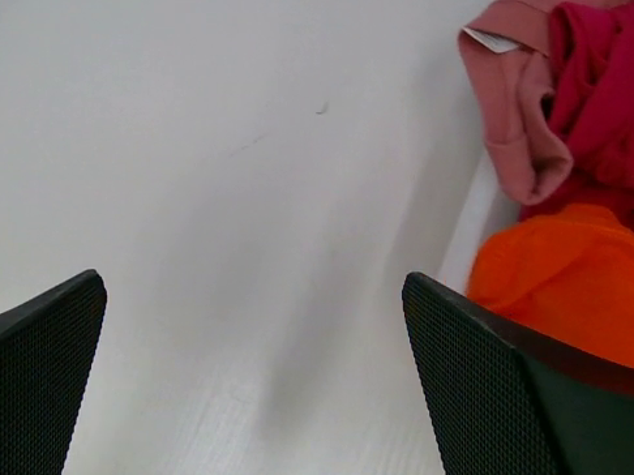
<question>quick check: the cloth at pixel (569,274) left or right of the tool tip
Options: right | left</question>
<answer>right</answer>
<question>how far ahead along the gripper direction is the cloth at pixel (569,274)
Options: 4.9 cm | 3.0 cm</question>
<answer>4.9 cm</answer>
